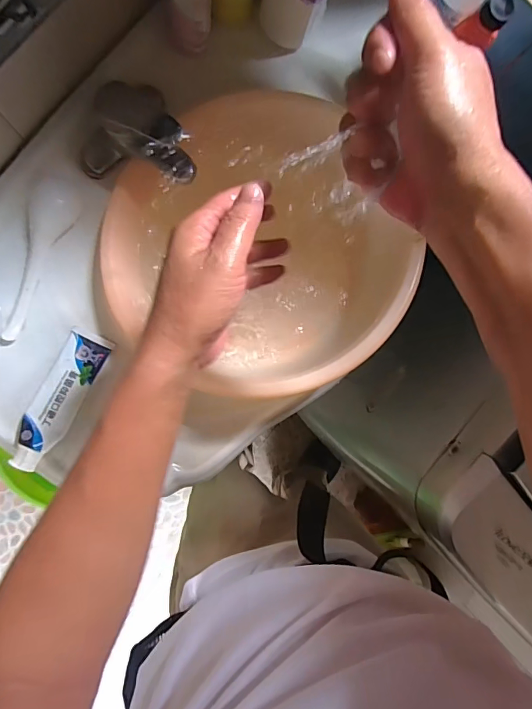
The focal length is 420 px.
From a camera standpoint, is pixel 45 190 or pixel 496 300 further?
pixel 45 190

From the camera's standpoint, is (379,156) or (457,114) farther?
(379,156)

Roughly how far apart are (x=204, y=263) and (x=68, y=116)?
0.37 metres

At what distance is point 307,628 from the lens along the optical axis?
11.71 inches

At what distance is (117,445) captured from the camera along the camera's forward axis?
0.850ft

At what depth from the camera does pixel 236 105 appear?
577 millimetres

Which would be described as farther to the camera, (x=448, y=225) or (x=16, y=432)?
(x=16, y=432)

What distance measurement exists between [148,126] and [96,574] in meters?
0.42

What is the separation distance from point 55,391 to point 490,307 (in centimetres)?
47.3

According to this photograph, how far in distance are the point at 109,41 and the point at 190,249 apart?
0.43 meters

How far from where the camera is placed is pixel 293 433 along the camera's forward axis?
130.4 cm

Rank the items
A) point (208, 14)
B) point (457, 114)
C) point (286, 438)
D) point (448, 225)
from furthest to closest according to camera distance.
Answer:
point (286, 438) → point (208, 14) → point (448, 225) → point (457, 114)

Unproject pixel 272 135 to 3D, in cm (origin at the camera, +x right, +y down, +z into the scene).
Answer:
(0.9, -31.3, 60.3)

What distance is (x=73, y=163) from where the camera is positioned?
50.8 centimetres

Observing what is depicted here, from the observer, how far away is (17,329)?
513mm

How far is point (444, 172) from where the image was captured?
0.23 metres

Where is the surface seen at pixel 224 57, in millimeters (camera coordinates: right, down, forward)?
(-54, -384, 546)

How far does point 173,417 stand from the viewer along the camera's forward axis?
28.0 cm

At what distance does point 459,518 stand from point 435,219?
296 mm

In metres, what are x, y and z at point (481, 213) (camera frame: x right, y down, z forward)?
(0.115, -0.075, 0.225)

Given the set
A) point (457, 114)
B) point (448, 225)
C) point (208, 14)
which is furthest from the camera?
point (208, 14)

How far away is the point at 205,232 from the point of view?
273 mm

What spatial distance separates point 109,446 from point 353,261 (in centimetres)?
41.5
